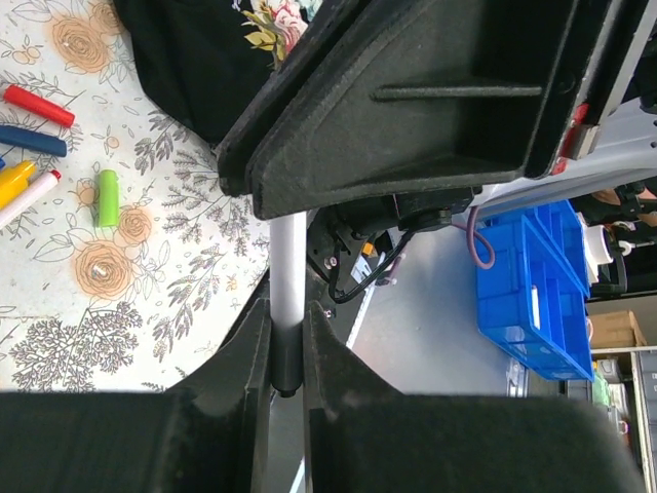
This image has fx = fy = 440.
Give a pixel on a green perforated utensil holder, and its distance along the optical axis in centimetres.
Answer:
This photo doesn't show any green perforated utensil holder.
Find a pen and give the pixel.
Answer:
(287, 252)
